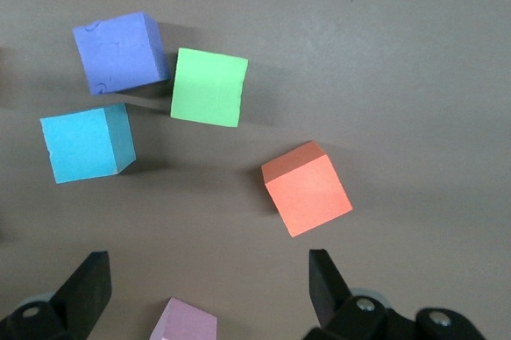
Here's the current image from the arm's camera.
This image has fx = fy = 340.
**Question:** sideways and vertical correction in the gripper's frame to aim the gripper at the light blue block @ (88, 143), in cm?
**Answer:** To center the light blue block @ (88, 143) on the tool axis, the gripper moves 11.5 centimetres left and 3.4 centimetres up.

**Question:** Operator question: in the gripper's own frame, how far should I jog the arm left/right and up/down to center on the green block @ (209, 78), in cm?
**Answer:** To line the gripper up with the green block @ (209, 78) in its own frame, it should move 0.7 centimetres left and 9.0 centimetres up.

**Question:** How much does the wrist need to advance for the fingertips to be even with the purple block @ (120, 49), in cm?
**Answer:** Approx. 13.6 centimetres.

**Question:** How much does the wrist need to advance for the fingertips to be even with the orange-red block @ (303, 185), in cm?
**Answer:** Approx. 14.0 centimetres.

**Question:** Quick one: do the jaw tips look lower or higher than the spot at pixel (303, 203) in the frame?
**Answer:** In the frame, the jaw tips appear lower than the spot at pixel (303, 203).

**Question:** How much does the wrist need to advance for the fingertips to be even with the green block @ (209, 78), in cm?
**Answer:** Approx. 13.5 centimetres.

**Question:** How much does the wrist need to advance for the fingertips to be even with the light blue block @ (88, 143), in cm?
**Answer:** Approx. 14.1 centimetres.

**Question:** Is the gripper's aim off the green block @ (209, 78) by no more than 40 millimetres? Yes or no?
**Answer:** No

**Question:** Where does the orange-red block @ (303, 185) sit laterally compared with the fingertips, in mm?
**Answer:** 76 millimetres right to line up with the orange-red block @ (303, 185).

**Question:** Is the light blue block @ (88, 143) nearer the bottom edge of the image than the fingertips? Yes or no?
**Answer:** No.

